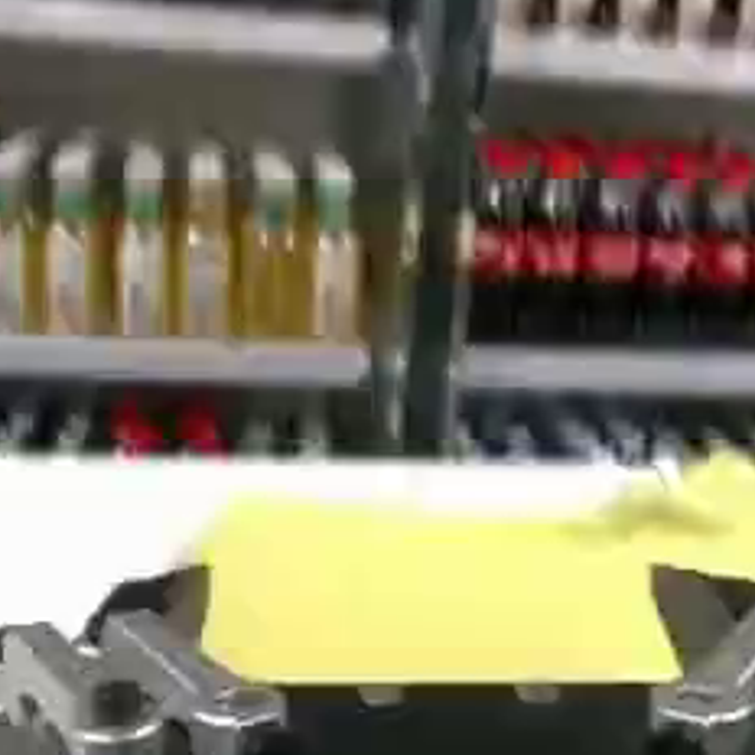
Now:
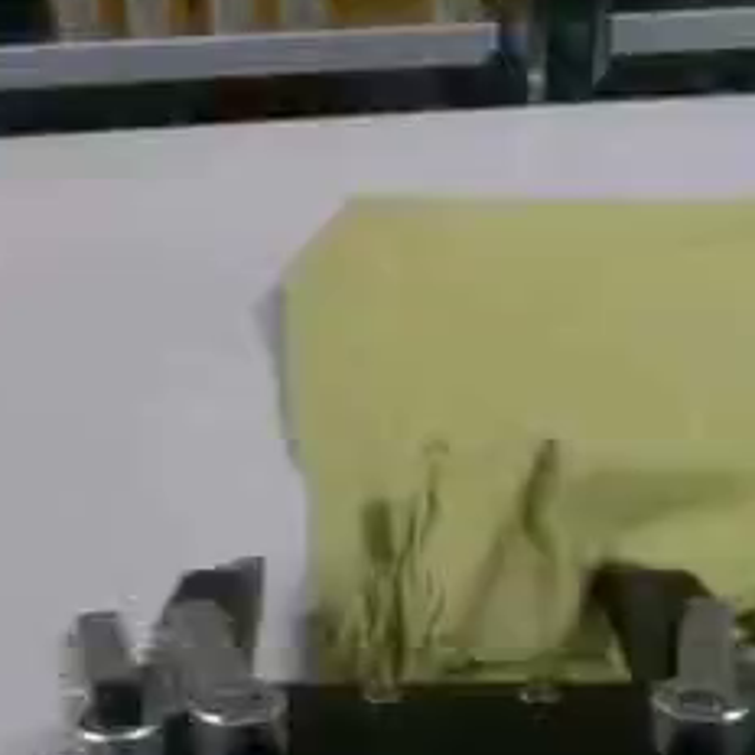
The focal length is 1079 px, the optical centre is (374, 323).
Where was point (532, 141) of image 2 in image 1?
[354, 495]
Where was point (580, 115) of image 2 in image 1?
[398, 472]
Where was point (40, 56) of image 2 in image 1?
out of view
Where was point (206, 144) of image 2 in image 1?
[93, 476]
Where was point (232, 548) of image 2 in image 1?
out of view
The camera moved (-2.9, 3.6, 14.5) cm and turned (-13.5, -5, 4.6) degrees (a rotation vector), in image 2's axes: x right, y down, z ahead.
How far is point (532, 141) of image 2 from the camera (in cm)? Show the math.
Same point in image 1: (354, 495)
Lens distortion: small
Corrected for the turn = (354, 495) rotated by (13.5, 5, -4.6) degrees = (452, 237)
Disparity in y = 237 - 141 = 96 px
Pixels from centre = 237 - 323 = -86 px
Depth = (focal length * move down - pixels from centre * move ahead) / disparity = (1079 * 3.6 - (-86) * 14.5) / 96 = (3884.4 - (-1247)) / 96 = 5131.4 / 96 = 53.5 cm
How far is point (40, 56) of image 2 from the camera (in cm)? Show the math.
Same point in image 1: out of view, so can't triangulate
Depth ≈ 101.2 cm
